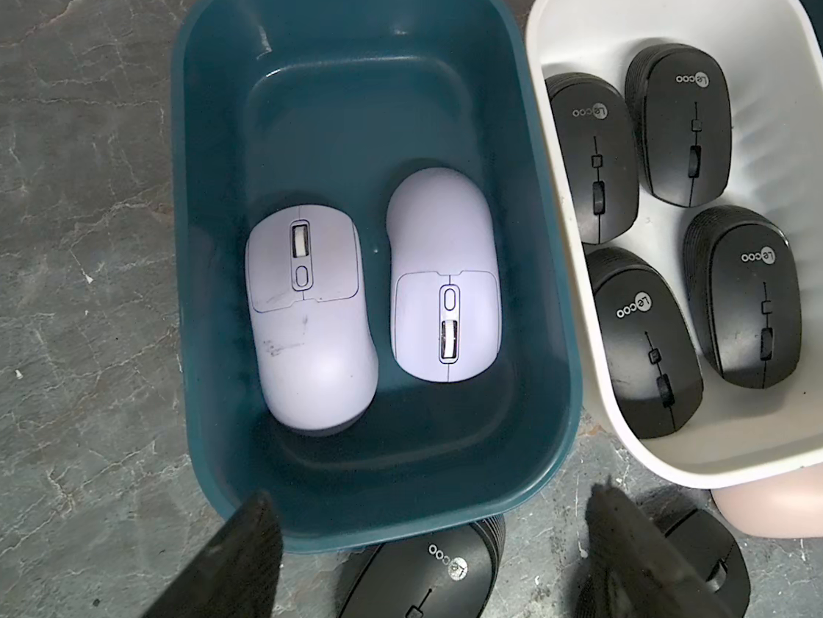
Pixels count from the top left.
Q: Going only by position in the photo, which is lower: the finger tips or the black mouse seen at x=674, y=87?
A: the finger tips
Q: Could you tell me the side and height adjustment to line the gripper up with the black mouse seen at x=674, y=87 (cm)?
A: right: 14.1 / up: 3.5
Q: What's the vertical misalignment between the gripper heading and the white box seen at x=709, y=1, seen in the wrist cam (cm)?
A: up: 7.8
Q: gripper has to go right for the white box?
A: yes
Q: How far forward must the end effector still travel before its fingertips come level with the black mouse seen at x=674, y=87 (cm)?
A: 23.7
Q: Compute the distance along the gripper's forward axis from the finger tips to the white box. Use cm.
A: 26.0
